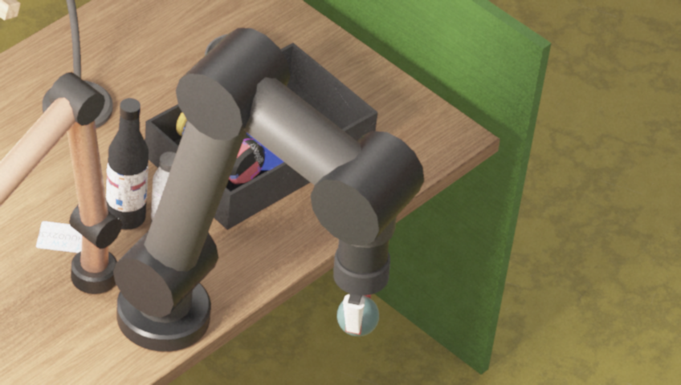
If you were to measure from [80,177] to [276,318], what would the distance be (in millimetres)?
1053

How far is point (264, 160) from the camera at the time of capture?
3.96m

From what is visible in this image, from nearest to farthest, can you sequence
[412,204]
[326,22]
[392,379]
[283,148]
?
[283,148] → [412,204] → [326,22] → [392,379]

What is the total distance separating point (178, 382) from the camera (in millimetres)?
4519

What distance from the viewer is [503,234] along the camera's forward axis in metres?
4.34

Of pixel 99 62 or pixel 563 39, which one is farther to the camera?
pixel 563 39

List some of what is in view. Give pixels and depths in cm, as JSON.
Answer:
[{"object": "card", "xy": [59, 237], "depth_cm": 389.6}]

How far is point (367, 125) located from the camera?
4041 millimetres

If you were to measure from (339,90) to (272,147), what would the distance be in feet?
2.37

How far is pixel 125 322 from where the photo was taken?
147.55 inches

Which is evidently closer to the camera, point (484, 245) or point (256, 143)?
point (256, 143)

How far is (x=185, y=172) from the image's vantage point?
350.4cm

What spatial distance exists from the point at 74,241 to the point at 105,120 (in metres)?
0.26

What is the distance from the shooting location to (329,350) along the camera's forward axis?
4601 mm

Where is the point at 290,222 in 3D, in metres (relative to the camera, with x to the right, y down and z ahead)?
(-0.076, 0.046, 3.961)

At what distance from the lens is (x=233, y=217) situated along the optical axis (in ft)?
12.89

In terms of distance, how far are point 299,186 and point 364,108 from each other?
163 mm

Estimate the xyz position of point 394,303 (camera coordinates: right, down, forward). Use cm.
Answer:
(9.7, 19.9, 467.5)
